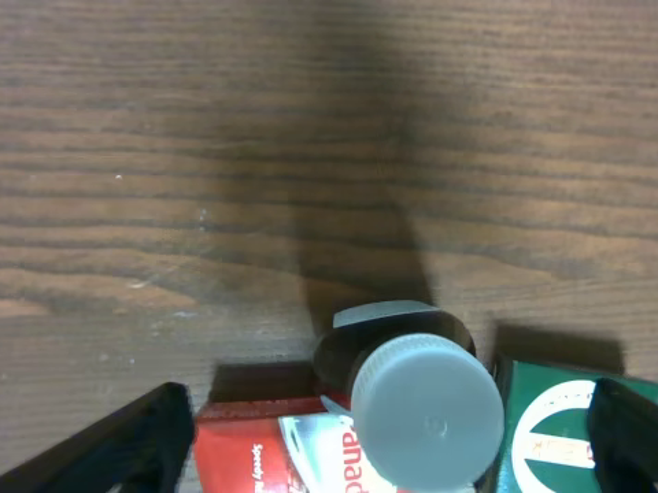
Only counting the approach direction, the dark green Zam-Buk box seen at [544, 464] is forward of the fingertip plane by 0.048 m.
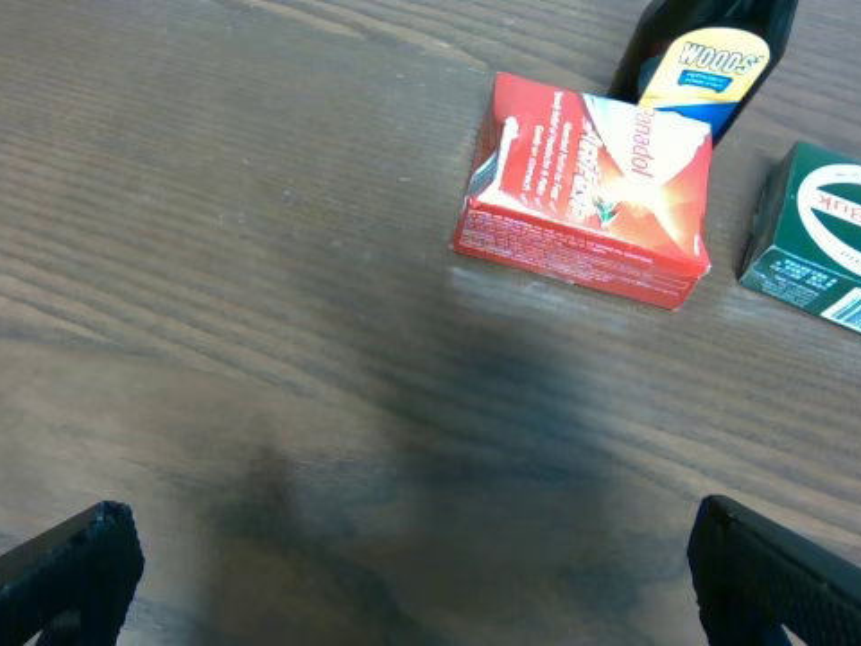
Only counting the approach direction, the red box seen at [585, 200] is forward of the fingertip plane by 0.127 m.
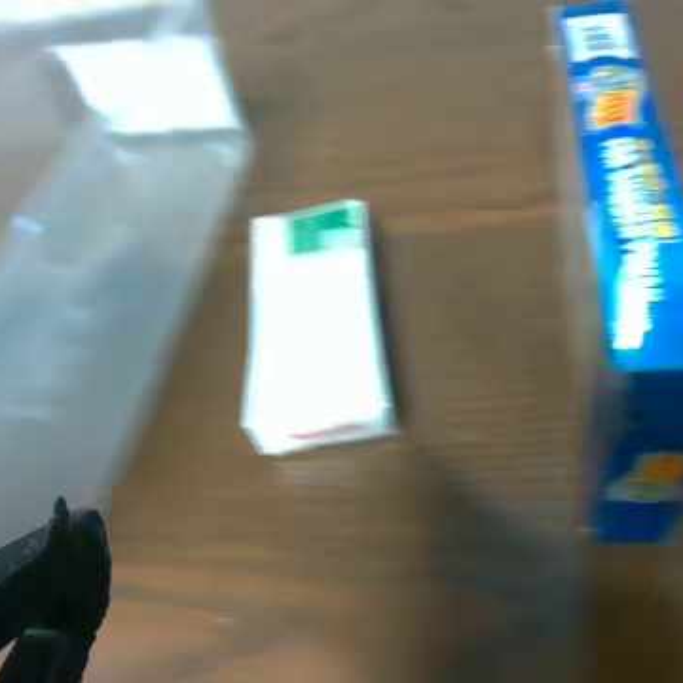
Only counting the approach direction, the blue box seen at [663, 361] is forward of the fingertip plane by 0.039 m.
